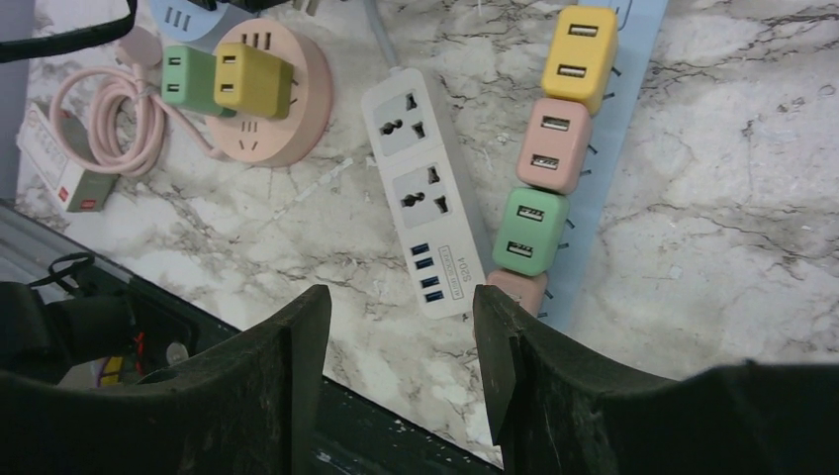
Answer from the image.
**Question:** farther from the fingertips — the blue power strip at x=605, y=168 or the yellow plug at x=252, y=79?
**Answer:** yellow plug

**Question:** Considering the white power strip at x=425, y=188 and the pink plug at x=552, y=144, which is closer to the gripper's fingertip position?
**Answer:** pink plug

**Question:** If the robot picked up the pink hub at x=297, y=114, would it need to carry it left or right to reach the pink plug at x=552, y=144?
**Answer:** right

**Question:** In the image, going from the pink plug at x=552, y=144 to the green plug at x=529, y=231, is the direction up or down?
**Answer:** down

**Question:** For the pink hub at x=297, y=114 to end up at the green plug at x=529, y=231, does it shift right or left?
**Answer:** right

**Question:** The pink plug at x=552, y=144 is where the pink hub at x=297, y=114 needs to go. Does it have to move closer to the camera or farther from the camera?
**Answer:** closer

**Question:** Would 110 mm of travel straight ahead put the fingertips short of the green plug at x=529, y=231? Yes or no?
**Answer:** No.

